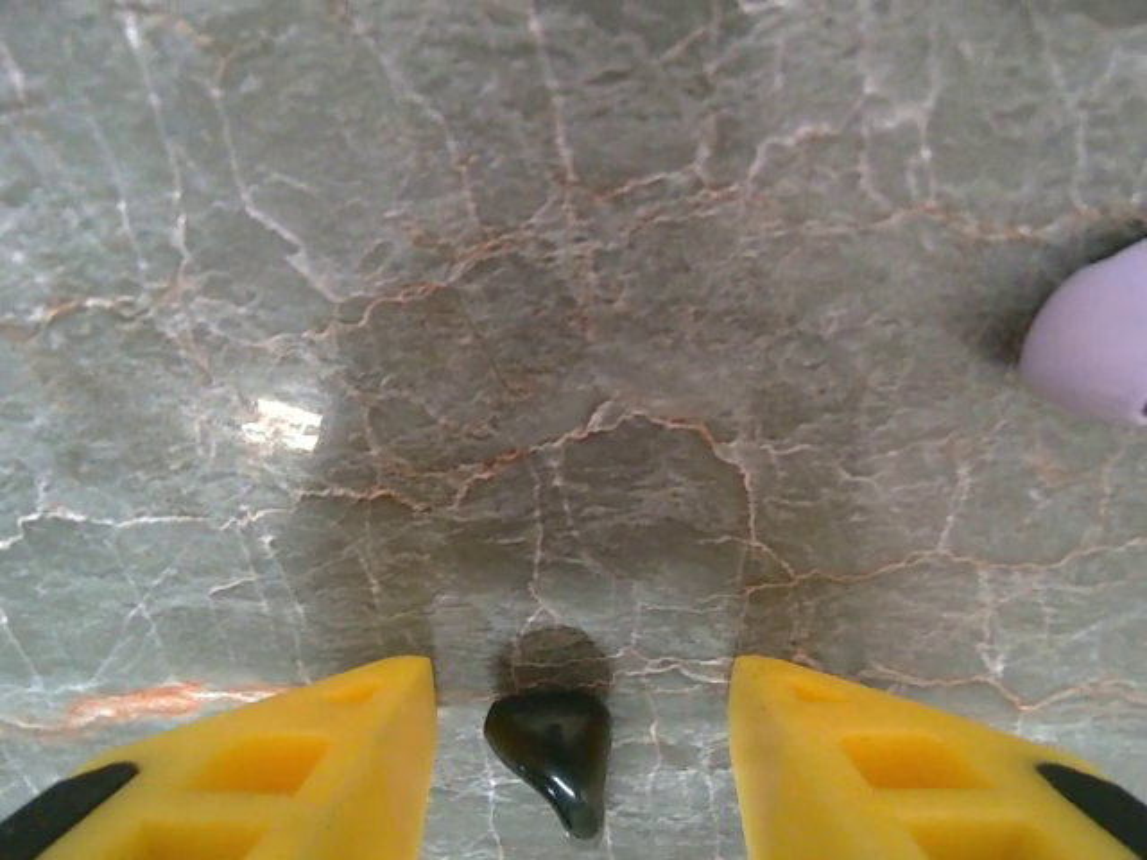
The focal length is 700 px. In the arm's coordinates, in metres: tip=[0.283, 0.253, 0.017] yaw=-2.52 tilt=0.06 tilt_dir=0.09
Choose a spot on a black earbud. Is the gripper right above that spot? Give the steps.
Black earbud: pixel (552, 748)
Where the gripper would land: (583, 687)
Error right in the image ≈ -0.004 m
Error up in the image ≈ -0.003 m
Image right, in the arm's axes = (cos(yaw), sin(yaw)) = (cos(-2.52), sin(-2.52)) = (-0.813, -0.582)
Image up, in the arm's axes = (-sin(yaw), cos(yaw)) = (0.582, -0.813)
Move = error right × image right + error up × image up = -0.004 × (-0.813, -0.582) + (-0.003) × (0.582, -0.813) = (0.002, 0.005) m
Target = tip + move = (0.283, 0.253) + (0.002, 0.005) = (0.285, 0.258) m
Length of the move = √(0.002² + 0.005²) = 0.005 m
Lined up (within 0.02 m)? 0.005 < 0.02, so yes
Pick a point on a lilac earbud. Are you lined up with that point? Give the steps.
Lilac earbud: pixel (1097, 330)
Where the gripper would land: (583, 687)
Error right in the image ≈ 0.047 m
Error up in the image ≈ 0.052 m
Image right, in the arm's axes = (cos(yaw), sin(yaw)) = (cos(-2.52), sin(-2.52)) = (-0.813, -0.582)
Image up, in the arm's axes = (-sin(yaw), cos(yaw)) = (0.582, -0.813)
Move = error right × image right + error up × image up = 0.047 × (-0.813, -0.582) + 0.052 × (0.582, -0.813) = (-0.008, -0.070) m
Target = tip + move = (0.283, 0.253) + (-0.008, -0.070) = (0.275, 0.183) m
Length of the move = √((-0.008)² + (-0.070)²) = 0.070 m
Lined up (within 0.02 m)? 0.070 ≥ 0.02, so no
